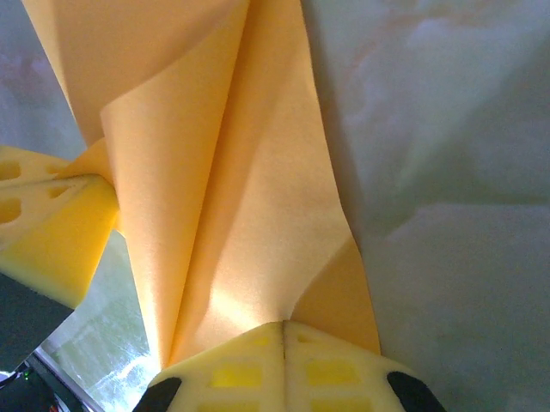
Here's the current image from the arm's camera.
> Please tell me the depth of the spot at (271, 227) as seen from the camera. [centimeters] Tell me briefly.
8.0 centimetres, roughly.
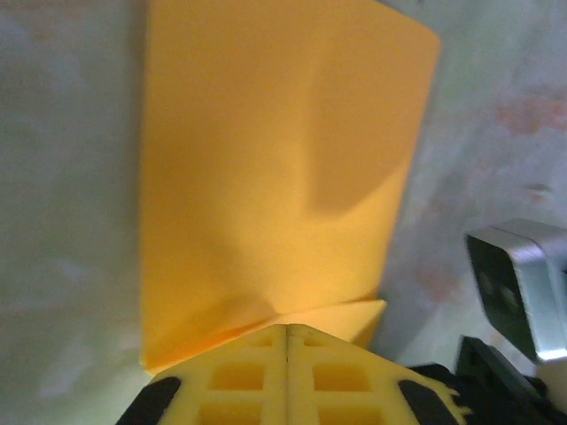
> Please tell me the depth of the spot at (252, 345) as seen from the camera. [centimeters] Tell me briefly.
7.8 centimetres, roughly.
